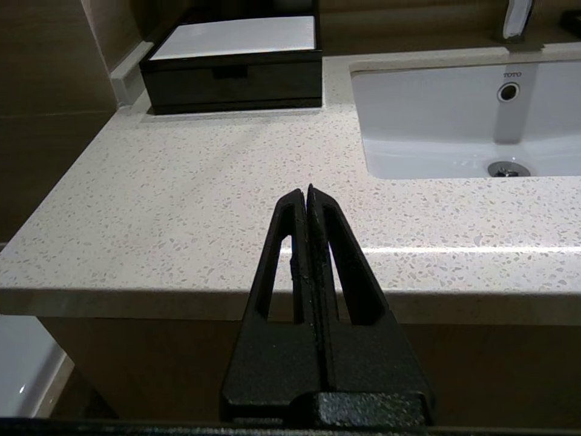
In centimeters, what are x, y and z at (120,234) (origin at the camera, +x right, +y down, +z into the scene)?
(-14.7, 1.4, 33.3)

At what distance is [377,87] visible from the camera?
610 millimetres

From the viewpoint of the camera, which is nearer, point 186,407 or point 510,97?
point 186,407

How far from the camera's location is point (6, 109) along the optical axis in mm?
556

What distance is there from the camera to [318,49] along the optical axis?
18.23 inches

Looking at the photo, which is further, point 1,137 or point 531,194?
point 1,137

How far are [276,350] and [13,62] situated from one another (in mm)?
612

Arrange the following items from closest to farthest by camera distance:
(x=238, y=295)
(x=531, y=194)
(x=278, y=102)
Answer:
(x=238, y=295)
(x=531, y=194)
(x=278, y=102)

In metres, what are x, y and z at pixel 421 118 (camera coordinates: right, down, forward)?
(0.206, -0.156, 0.631)

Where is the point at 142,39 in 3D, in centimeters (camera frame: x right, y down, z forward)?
(-23.6, -28.4, 61.8)

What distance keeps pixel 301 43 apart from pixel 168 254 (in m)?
0.31

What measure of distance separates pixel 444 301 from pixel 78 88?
52.5 centimetres

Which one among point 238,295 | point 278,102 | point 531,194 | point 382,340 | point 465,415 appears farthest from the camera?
point 278,102

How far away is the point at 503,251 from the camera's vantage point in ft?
0.97

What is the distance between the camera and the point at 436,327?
30.8 centimetres

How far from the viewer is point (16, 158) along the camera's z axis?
0.61m

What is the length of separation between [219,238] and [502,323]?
221 millimetres

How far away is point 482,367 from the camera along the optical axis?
0.35m

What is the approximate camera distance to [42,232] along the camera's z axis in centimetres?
34.2

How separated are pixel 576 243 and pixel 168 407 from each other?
454 millimetres

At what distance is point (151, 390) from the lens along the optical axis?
43.7cm

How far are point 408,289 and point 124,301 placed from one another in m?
0.21

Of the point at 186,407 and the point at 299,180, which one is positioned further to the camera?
the point at 186,407
